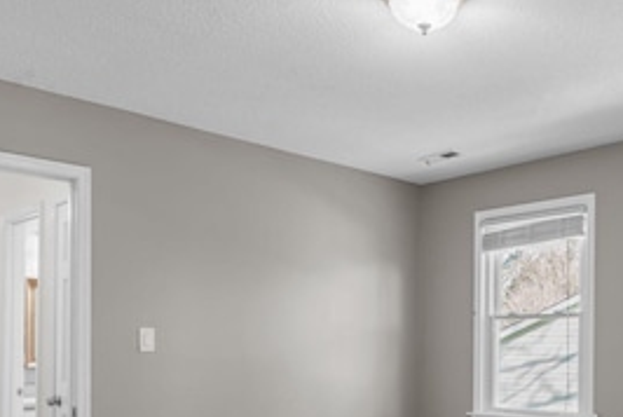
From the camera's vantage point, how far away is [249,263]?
15.4 feet

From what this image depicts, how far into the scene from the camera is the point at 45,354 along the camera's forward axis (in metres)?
4.86

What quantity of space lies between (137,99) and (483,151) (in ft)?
7.08

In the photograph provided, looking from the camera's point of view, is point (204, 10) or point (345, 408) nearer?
point (204, 10)

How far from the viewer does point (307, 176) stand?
5.12 meters

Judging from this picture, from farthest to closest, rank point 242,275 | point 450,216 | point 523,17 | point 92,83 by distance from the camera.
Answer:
point 450,216 > point 242,275 > point 92,83 > point 523,17

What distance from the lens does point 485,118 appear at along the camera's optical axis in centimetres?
416

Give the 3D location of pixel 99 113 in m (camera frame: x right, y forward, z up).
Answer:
(-1.09, 4.22, 0.48)

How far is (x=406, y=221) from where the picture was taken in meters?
5.70

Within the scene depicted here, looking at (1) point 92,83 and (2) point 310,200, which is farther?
(2) point 310,200

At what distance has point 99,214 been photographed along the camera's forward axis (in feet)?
13.6

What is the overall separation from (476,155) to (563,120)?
0.89 metres

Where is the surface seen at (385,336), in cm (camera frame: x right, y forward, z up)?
(57, 543, -97)

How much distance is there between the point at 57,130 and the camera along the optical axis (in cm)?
406

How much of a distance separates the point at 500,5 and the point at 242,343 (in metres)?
2.66

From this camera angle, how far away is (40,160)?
3.96 m

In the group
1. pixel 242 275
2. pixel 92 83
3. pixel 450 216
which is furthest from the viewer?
pixel 450 216

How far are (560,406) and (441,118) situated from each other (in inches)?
82.7

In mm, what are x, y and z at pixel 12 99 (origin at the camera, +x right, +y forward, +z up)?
(-1413, 3930, 498)

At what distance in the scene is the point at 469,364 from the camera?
521 centimetres

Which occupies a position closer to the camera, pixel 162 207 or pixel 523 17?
pixel 523 17

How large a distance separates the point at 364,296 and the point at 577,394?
1693 millimetres

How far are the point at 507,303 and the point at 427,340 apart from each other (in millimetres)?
762
